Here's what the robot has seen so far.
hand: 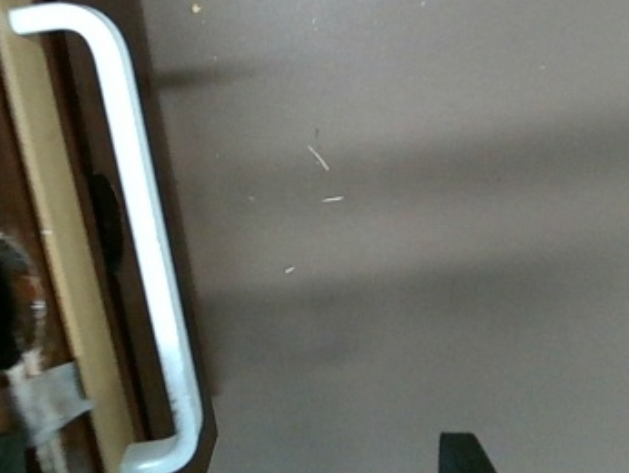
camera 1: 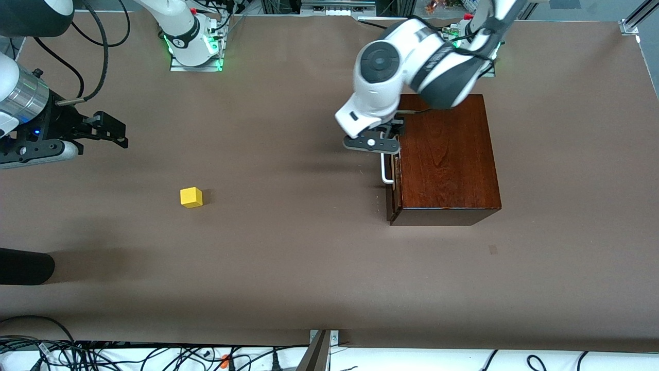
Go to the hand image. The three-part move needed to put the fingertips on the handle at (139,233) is 3.7 cm left, 3.9 cm up and 8.0 cm forward.
